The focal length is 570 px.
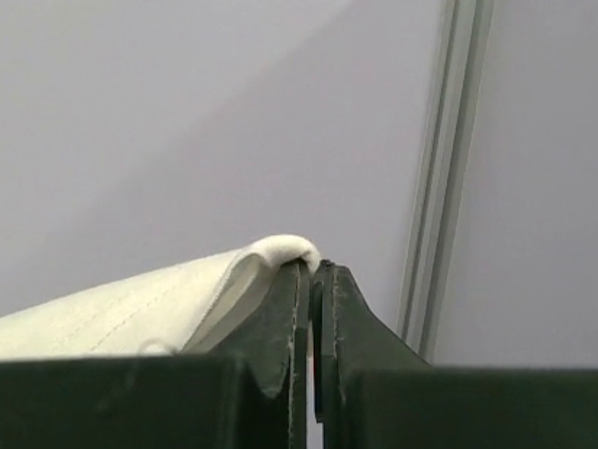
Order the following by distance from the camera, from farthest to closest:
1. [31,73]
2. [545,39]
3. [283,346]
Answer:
[545,39] → [31,73] → [283,346]

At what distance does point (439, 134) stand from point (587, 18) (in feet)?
0.508

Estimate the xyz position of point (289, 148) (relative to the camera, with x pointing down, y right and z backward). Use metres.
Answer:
(-0.063, -0.007, -0.477)

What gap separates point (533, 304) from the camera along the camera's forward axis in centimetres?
44.4

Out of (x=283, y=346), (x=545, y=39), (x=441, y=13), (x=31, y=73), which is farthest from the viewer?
(x=441, y=13)

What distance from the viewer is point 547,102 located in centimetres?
42.9

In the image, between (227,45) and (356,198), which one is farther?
(356,198)

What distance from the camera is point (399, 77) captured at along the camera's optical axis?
497 millimetres

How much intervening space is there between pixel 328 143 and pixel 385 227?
0.101m

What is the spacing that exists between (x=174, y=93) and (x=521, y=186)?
0.933 ft

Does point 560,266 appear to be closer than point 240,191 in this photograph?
Yes

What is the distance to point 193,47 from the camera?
1.405 ft

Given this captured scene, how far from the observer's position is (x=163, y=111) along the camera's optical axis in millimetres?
433

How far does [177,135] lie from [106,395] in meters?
0.423

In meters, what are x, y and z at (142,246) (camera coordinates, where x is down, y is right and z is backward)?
(0.017, -0.122, -0.455)

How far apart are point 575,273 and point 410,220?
169 millimetres

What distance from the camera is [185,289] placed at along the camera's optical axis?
163mm

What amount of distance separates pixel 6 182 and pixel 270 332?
37.2 centimetres

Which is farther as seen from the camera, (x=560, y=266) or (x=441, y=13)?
(x=441, y=13)

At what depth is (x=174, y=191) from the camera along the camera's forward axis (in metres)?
0.452

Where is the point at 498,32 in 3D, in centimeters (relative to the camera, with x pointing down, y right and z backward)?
(-16.5, 17.1, -47.4)

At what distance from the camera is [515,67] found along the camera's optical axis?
0.457m

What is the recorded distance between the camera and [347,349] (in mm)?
89
